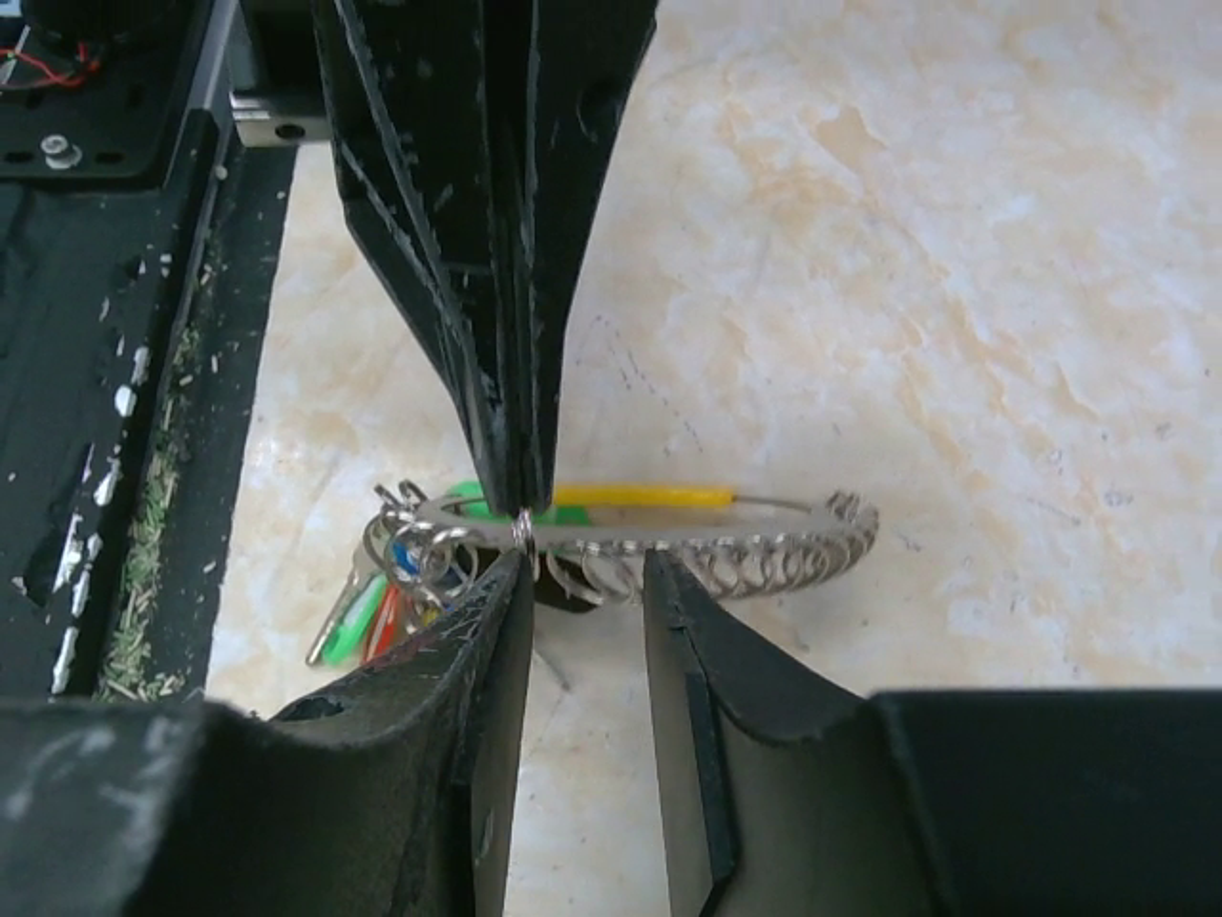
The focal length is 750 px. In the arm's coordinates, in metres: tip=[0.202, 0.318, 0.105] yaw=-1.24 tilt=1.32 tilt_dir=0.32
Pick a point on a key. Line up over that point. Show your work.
Key: at (363, 554)
Where the gripper would land: (578, 660)
Gap right in the picture ≈ -0.070 m
Gap up in the picture ≈ 0.033 m
Picture right, in the arm's axes = (cos(yaw), sin(yaw)) = (cos(-1.24), sin(-1.24)) = (0.325, -0.946)
Picture up, in the arm's axes = (-sin(yaw), cos(yaw)) = (0.946, 0.325)
Move = gap right * picture right + gap up * picture up = -0.070 * (0.325, -0.946) + 0.033 * (0.946, 0.325) = (0.008, 0.077) m
New position = tip + move = (0.202, 0.318) + (0.008, 0.077) = (0.210, 0.395) m
Length of the move = sqrt(0.008^2 + 0.077^2) = 0.077 m
Lined up before the move (within 0.02 m)? 0.077 >= 0.02, so no
